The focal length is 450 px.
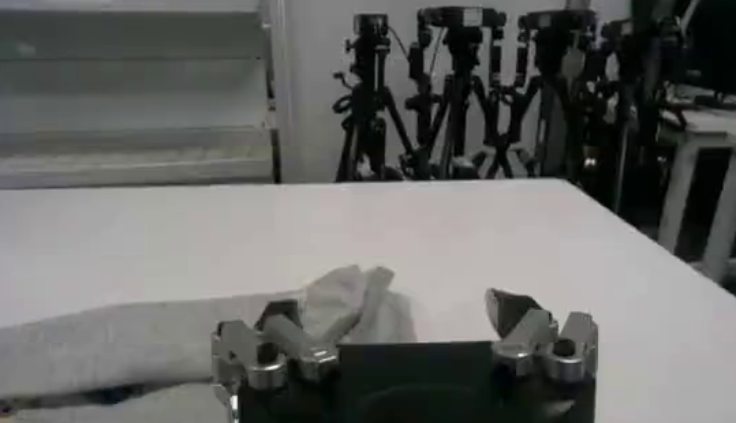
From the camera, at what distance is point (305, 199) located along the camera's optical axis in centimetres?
65.2

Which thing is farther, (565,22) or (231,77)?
(231,77)

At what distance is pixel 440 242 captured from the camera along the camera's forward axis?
1.708 ft

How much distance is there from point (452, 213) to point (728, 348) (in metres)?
0.331

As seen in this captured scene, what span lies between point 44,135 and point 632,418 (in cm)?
153.6

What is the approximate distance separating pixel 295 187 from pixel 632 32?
1122 mm

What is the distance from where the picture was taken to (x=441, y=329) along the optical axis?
36.8 centimetres

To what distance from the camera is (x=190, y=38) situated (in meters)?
1.308

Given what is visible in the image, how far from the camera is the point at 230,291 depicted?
0.430 m

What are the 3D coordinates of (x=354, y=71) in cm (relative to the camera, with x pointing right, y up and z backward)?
(-3.5, 36.6, -118.7)

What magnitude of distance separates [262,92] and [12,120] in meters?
0.704

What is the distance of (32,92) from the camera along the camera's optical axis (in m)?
1.308

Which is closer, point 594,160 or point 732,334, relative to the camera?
point 732,334

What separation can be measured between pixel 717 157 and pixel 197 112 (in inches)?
61.20

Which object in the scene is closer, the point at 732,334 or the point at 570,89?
the point at 732,334

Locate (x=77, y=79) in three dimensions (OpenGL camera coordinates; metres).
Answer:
(-0.823, 0.373, -1.310)

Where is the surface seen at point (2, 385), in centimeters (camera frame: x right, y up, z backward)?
(-24.5, -11.7, -31.4)

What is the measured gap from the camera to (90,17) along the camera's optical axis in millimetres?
1260

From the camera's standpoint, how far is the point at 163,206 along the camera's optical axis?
25.09 inches

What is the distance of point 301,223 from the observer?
0.579 meters

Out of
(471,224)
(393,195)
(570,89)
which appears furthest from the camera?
(570,89)

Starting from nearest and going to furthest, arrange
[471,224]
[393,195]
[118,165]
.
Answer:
[471,224], [393,195], [118,165]

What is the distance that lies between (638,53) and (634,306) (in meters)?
1.187
